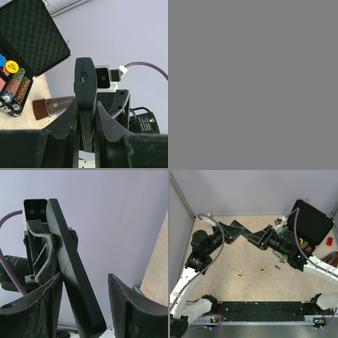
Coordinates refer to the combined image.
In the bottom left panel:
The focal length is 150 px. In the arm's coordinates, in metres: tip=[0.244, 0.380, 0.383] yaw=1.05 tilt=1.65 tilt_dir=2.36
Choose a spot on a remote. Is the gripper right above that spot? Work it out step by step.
Remote: at (63, 240)
Spot straight below the gripper: (85, 275)
Offset right in the picture ≈ 0.029 m, ignoring height (the point only appears left of the landing spot because of the viewpoint)
Offset up in the picture ≈ 0.006 m
Picture right, in the arm's axes = (cos(yaw), sin(yaw)) = (cos(1.05), sin(1.05)) = (0.498, 0.867)
Picture up, in the arm's axes = (-sin(yaw), cos(yaw)) = (-0.867, 0.498)
Move = offset right · picture right + offset up · picture up = 0.029 · (0.498, 0.867) + 0.006 · (-0.867, 0.498) = (0.009, 0.028) m
Goal = tip + move = (0.244, 0.380) + (0.009, 0.028) = (0.253, 0.408) m
Distance to move = √(0.009² + 0.028²) = 0.029 m
Lined up (within 0.02 m)? 0.029 ≥ 0.02, so no
